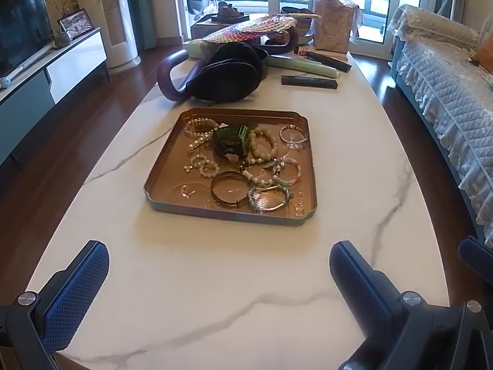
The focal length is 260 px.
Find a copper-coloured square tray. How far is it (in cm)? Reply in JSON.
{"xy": [166, 181], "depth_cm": 41.3}
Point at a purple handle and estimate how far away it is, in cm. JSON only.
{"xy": [163, 74], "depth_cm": 52.1}
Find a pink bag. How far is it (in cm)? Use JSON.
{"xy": [334, 26], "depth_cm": 73.8}
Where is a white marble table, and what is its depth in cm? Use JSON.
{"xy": [217, 281], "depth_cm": 29.0}
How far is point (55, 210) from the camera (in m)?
0.910
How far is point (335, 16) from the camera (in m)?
0.714
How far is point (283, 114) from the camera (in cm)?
50.5
